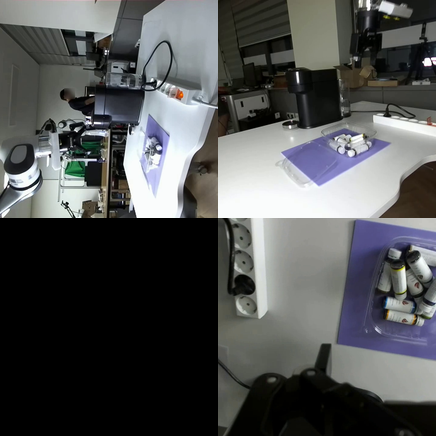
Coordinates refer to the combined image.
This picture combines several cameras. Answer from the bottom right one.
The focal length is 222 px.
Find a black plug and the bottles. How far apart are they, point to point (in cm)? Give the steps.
Black plug: pixel (245, 284), depth: about 40.3 cm
Bottles: pixel (399, 304), depth: about 42.0 cm
Difference in the image plane: about 28.5 cm
Depth difference = 42.0 - 40.3 = 1.7 cm
Total distance = sqrt(difference in the image plane^2 + depth difference^2) = sqrt(28.5^2 + 1.7^2) = 28.6 cm
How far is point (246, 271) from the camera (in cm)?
40.2
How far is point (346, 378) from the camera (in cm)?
56.2
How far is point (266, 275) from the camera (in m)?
0.44
